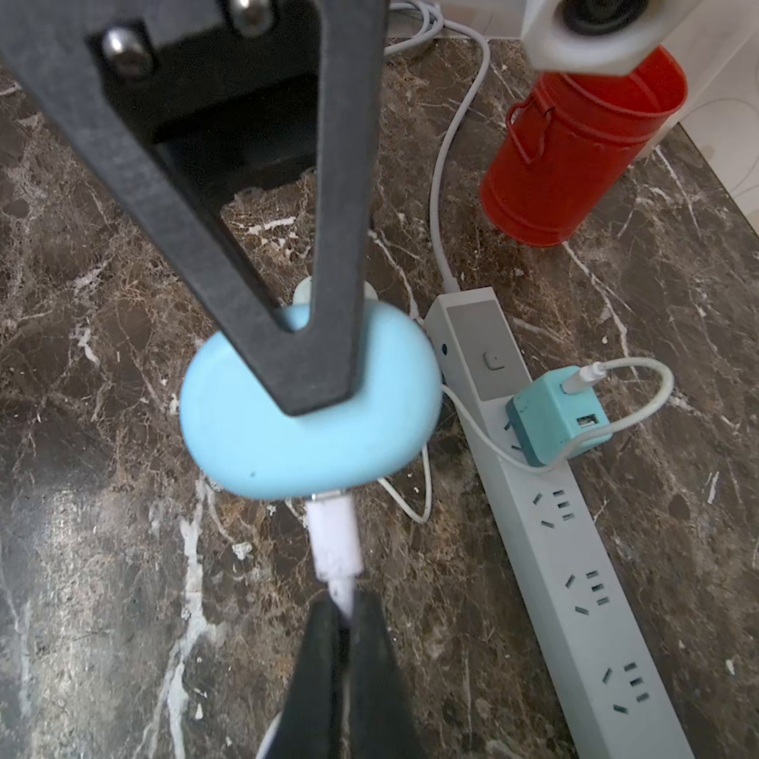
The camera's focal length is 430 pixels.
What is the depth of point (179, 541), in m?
0.238
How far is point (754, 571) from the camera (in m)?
0.279
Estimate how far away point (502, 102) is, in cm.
43.4
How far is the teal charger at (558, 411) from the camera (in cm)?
22.9
